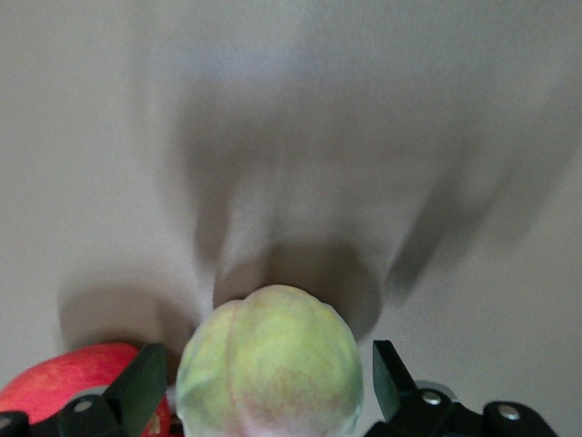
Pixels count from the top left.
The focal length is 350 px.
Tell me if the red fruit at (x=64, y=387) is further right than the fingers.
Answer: No
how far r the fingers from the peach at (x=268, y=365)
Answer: Approximately 3.8 centimeters
